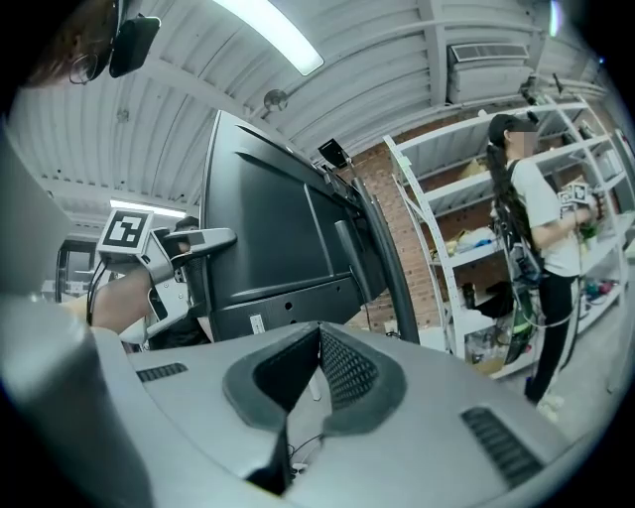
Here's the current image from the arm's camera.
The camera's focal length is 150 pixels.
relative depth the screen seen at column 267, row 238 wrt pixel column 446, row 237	-89.5 centimetres
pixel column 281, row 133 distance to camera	152.1 centimetres
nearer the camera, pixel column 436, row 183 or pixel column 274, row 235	Pixel column 274, row 235
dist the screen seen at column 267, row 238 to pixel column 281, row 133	193.6 centimetres
